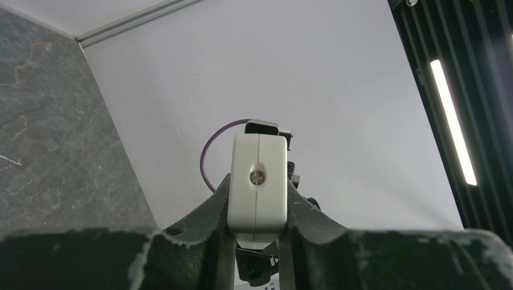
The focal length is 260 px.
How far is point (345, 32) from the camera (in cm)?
81.1
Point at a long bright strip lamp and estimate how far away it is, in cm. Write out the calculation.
Pixel: (444, 93)
Edges: (434, 60), (472, 184)
Span in pixels = √((472 - 434)² + (184 - 60)²) = 130 px
Real span ≈ 113.8 cm
Depth = focal length · real span / span in pixels = 260 · 113.8 / 130 = 227.6 cm
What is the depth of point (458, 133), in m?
2.24
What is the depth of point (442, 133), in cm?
239.3
